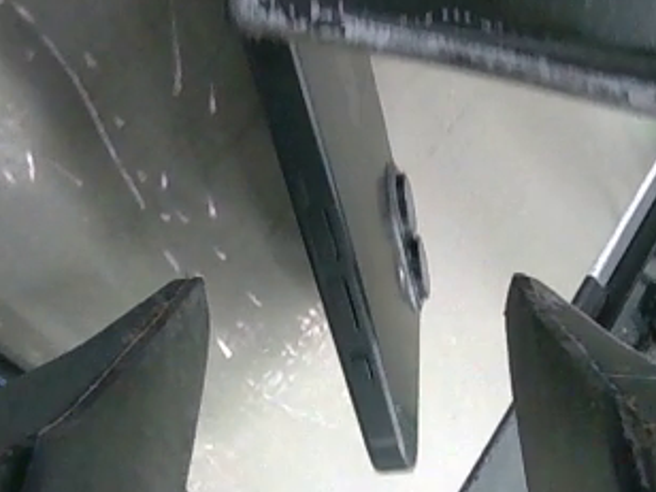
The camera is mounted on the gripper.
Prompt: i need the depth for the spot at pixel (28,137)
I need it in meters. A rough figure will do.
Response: 0.15 meters

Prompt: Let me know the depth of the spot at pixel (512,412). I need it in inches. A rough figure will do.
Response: 11 inches

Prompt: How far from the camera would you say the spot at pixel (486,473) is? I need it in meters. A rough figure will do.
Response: 0.27 meters

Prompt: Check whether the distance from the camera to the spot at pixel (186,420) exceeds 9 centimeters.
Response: yes

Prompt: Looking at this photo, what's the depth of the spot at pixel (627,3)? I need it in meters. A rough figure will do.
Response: 0.10 meters

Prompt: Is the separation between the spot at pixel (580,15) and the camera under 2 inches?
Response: no

